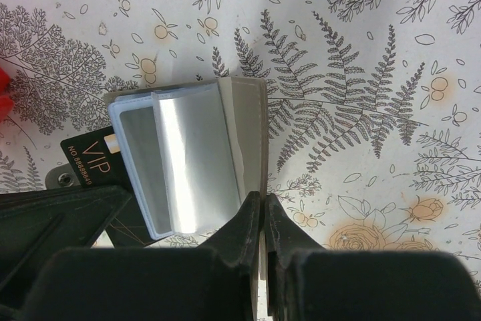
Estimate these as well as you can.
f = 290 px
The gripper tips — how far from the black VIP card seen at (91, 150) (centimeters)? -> It's 10.7 centimeters.
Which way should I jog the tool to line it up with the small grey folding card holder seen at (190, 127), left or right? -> Left, judging by the image.
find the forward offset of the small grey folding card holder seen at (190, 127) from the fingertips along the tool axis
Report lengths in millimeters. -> 40 millimeters ahead.
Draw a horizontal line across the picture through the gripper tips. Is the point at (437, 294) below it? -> Yes.
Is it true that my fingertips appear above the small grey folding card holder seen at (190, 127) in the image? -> No.
